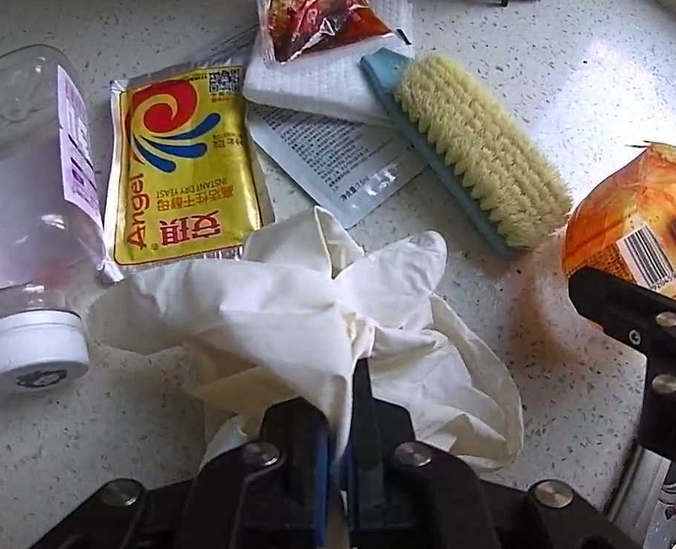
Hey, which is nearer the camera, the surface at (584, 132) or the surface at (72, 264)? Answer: the surface at (72, 264)
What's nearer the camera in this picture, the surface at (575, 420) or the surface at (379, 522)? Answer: the surface at (379, 522)
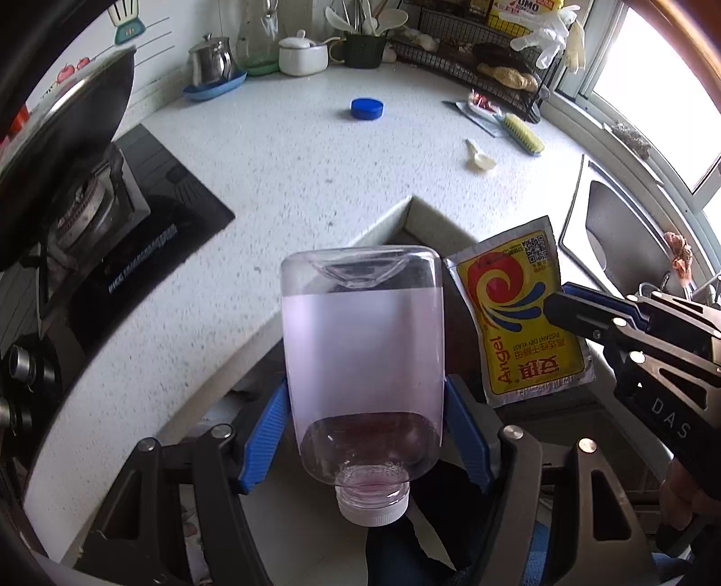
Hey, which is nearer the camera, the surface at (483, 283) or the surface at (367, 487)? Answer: the surface at (367, 487)
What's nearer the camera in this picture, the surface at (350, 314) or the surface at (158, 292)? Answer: the surface at (350, 314)
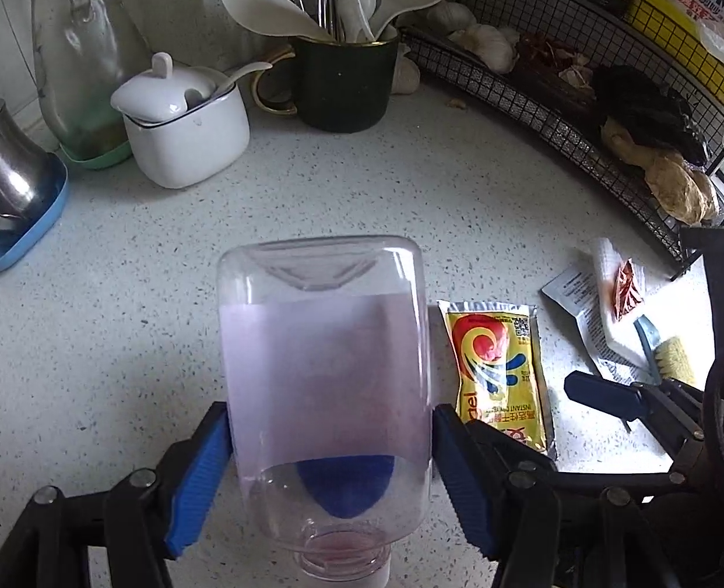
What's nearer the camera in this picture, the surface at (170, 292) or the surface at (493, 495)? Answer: the surface at (493, 495)
